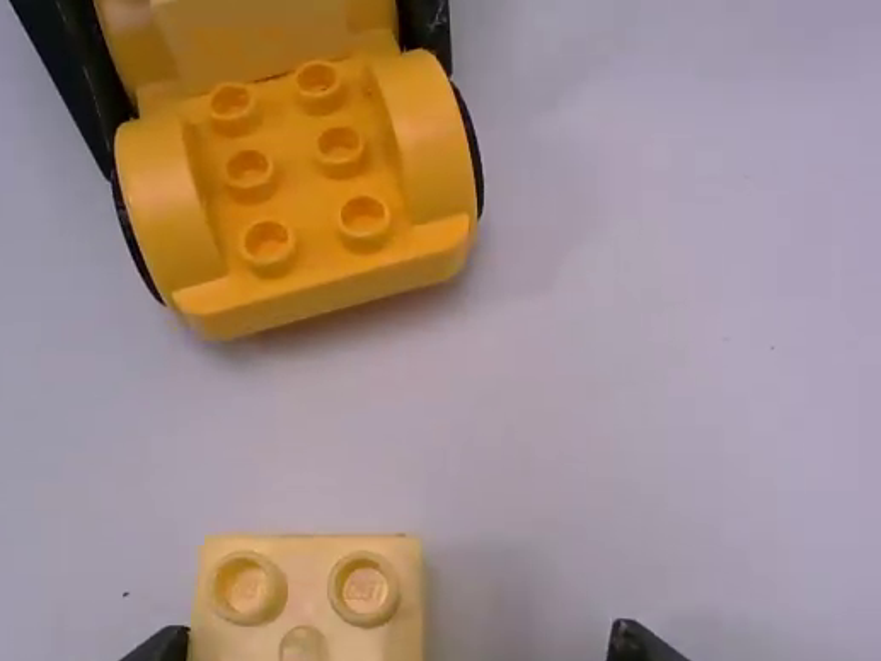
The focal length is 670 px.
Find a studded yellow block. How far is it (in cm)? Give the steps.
Position in the image: (310, 191)
Opposite edges: (134, 235), (468, 145)
Apparent size = √((468 − 134)² + (235 − 145)²) = 346 px
True size ≈ 5.6 cm
Distance from the camera = focal length × true size ÷ apparent size = 670 × 5.6 ÷ 346 = 10.8 cm
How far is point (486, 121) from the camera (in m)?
0.15
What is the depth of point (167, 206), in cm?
10.5
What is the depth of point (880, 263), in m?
0.13
